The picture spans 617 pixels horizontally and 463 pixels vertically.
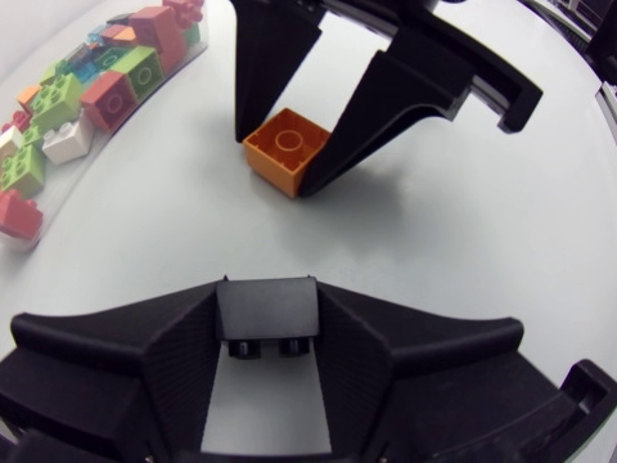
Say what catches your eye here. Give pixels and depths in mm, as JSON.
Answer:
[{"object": "orange duplo brick", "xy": [282, 145], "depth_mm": 138}, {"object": "small black brick", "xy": [269, 317], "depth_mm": 88}]

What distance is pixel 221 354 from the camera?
109 mm

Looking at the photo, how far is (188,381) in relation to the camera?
0.058m

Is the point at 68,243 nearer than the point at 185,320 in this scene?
No

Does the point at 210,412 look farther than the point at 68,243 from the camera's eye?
No

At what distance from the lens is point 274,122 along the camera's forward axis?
13.7 cm

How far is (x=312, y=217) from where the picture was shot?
0.139 m

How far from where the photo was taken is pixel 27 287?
11.0cm

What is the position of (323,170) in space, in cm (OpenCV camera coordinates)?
(0.7, -2.6, 12.1)

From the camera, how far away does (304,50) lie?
0.129 meters

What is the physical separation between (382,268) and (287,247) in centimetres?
4.4

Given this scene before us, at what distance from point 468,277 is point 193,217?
140 millimetres

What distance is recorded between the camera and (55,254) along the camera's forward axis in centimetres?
12.1

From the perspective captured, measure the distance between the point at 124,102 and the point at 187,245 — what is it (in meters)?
0.116

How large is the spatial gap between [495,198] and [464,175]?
0.024 meters

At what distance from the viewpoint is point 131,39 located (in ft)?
0.417

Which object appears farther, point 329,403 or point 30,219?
point 30,219

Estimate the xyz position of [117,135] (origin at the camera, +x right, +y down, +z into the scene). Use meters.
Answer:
(-0.128, -0.064, 0.158)
